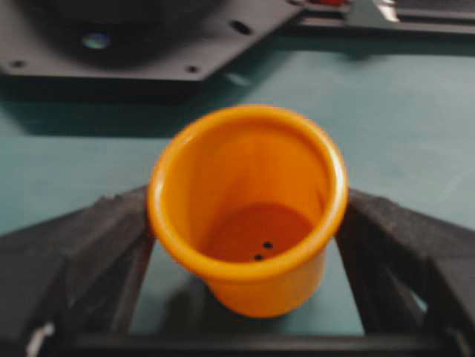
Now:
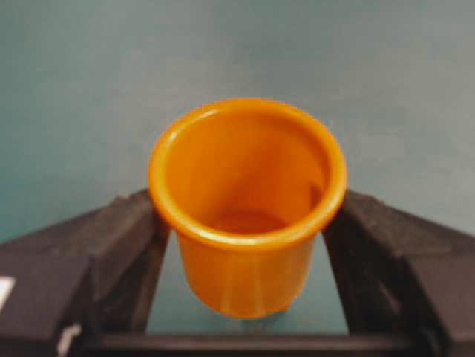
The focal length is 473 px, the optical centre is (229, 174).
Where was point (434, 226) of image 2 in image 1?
on the gripper
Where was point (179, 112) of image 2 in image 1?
out of view
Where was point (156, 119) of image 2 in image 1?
out of view
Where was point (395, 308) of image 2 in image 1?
on the gripper
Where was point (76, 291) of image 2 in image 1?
on the gripper
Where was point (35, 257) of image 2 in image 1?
on the gripper
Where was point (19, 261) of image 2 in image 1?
on the gripper
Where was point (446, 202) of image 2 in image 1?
out of view
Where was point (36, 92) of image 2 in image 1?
out of view
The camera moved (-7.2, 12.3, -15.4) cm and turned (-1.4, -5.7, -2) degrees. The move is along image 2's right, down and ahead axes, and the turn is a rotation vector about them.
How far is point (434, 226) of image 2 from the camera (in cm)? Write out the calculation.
Match in image 1: it moves with the camera, so can't triangulate
Estimated depth ≈ 11.2 cm
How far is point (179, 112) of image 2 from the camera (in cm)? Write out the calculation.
Match in image 1: out of view, so can't triangulate
Estimated depth ≈ 31.5 cm
